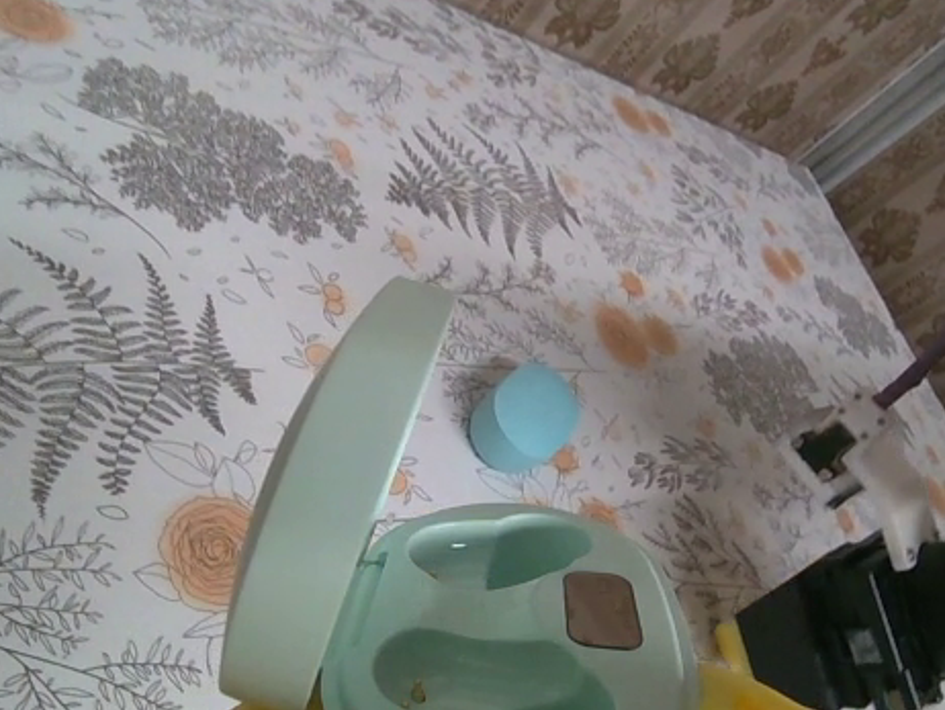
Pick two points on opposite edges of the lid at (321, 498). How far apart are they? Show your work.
Real size ≈ 4.5 cm
Opposite edges: (244, 701), (405, 279)
Size in pixels = √((405 − 244)² + (701 − 279)²) = 452 px
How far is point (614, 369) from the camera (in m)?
0.464
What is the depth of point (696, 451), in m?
0.475
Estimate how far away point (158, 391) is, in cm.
28.1
